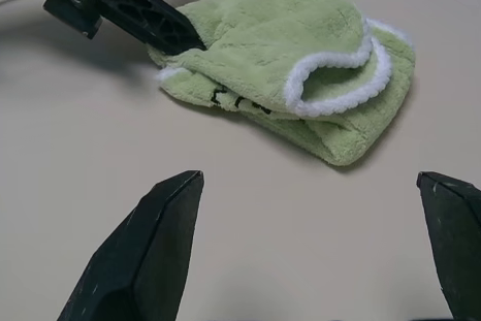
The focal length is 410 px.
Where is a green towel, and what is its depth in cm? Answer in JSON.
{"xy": [295, 60], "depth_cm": 22.8}
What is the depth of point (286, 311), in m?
0.177
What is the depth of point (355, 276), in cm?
19.3
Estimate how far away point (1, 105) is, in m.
0.237
